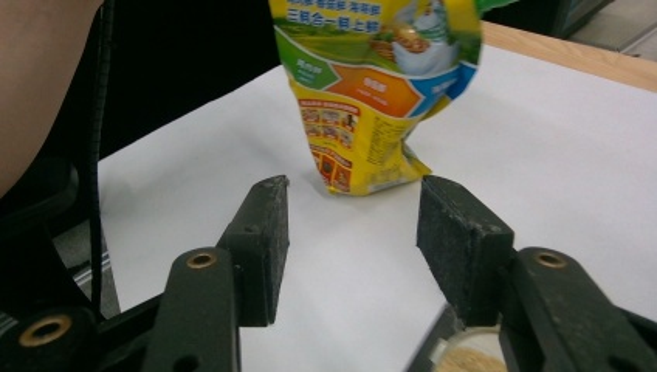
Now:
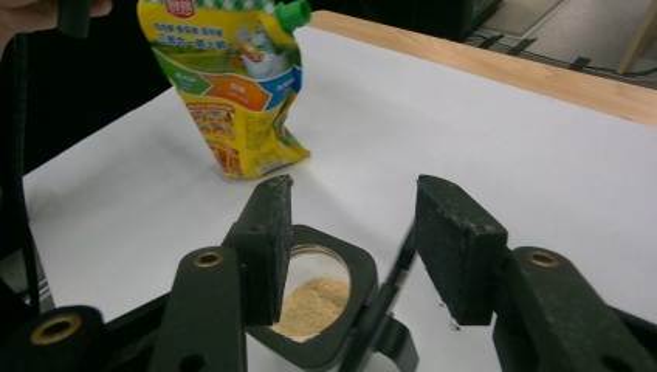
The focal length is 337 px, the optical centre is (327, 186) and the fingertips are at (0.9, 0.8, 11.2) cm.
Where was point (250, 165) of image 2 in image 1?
[364, 181]
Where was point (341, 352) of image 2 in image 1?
out of view
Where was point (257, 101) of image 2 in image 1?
[401, 104]
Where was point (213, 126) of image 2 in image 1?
[324, 129]
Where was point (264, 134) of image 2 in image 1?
[392, 146]
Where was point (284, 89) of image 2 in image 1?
[440, 92]
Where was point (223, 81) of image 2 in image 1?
[356, 75]
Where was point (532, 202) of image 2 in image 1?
out of view
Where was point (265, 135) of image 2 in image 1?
[392, 148]
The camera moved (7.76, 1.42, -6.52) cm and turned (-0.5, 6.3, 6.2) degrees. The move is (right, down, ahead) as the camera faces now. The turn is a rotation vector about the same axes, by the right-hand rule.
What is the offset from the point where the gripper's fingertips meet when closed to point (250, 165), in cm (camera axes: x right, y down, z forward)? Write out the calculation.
Same point in image 1: (364, 181)
Lens distortion: small
With the camera's turn undone = (364, 181) rotated by (0.5, -6.3, -6.2) degrees = (326, 176)
Shift in x = 326 - 250 = 76 px
Pixels from centre = 326 - 327 = -1 px
Depth = (focal length · move right - pixels from centre · move ahead) / shift = (337 · 7.76 - (-1) · (-6.52)) / 76 = (2615.12 - 6.52) / 76 = 2608.6 / 76 = 34.3 cm
Right of the camera = (x - centre x) · depth / focal length = (250 - 327) · 34.3 / 337 = -7.8 cm
Down from the camera = (y - centre y) · depth / focal length = (165 - 186) · 34.3 / 337 = -2.1 cm
From the fingertips = (right, down, depth) - fingertips = (-7.8, -2.1, 34.3) - (0.9, 0.8, 11.2) = (-8.7, -2.9, 23.1) cm
Would the fingertips close on that exact spot? no
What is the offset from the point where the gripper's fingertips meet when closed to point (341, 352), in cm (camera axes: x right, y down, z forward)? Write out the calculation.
Same point in image 1: out of view, so can't triangulate
Depth ≈ 16.5 cm
Right of the camera = (x - centre x) · depth / focal length = (341 - 327) · 16.5 / 337 = 0.7 cm
Down from the camera = (y - centre y) · depth / focal length = (352 - 186) · 16.5 / 337 = 8.1 cm
From the fingertips = (right, down, depth) - fingertips = (0.7, 8.1, 16.5) - (0.9, 0.8, 11.2) = (-0.2, 7.3, 5.3) cm
Would the fingertips close on that exact spot? no
